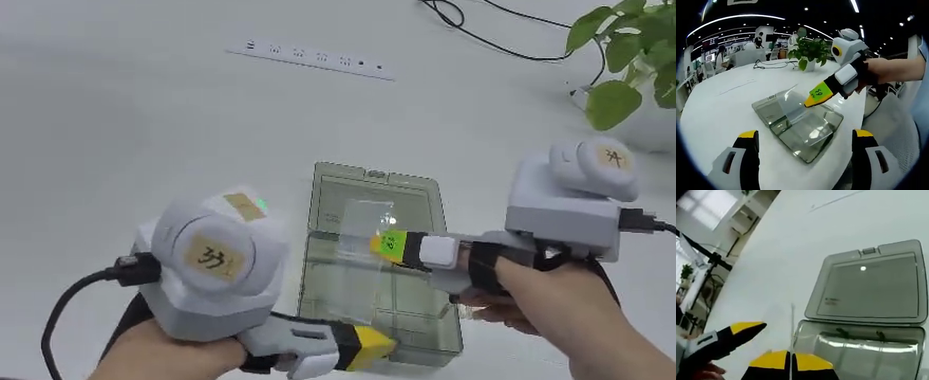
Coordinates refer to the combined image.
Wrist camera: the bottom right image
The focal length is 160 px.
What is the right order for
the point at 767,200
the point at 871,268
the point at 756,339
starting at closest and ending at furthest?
the point at 871,268
the point at 756,339
the point at 767,200

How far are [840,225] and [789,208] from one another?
0.392 metres

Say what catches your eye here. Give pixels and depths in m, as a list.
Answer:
- divider (859, 361): 0.174 m

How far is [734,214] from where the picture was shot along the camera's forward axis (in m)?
3.887

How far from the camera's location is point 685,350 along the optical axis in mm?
153

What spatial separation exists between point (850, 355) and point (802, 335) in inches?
2.83

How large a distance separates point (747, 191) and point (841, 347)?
4316 millimetres

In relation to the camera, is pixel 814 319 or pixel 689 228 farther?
pixel 689 228

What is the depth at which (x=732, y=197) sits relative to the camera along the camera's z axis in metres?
4.261

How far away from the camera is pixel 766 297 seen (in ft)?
1.283

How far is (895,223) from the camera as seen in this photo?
0.239 metres

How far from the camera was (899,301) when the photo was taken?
0.510 feet

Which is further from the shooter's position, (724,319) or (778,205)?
(778,205)

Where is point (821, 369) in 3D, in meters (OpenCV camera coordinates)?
(0.012, 0.051, 0.085)

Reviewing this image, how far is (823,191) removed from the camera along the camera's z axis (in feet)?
1.683

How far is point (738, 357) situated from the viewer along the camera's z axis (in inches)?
13.39

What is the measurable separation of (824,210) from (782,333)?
0.361m

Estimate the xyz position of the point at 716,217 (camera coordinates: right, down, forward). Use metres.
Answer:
(-2.668, -2.137, 4.052)
